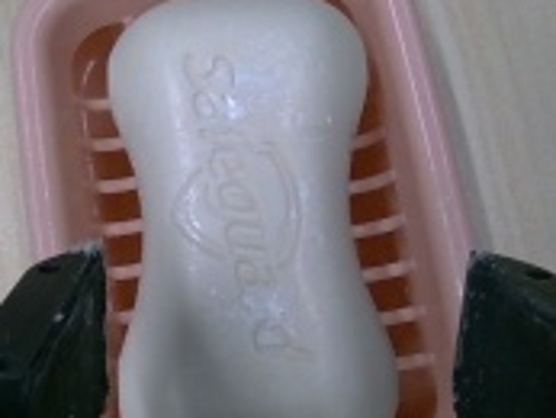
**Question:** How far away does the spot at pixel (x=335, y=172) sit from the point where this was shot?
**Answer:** around 12.8 centimetres

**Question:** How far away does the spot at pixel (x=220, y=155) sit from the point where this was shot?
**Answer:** around 12.4 centimetres

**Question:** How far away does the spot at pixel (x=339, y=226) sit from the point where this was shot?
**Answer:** around 12.6 centimetres

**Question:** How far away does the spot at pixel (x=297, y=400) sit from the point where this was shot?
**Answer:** around 11.7 centimetres

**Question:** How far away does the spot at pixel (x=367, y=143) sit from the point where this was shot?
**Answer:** around 15.7 centimetres

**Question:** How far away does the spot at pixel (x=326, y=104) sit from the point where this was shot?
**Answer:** around 12.9 centimetres

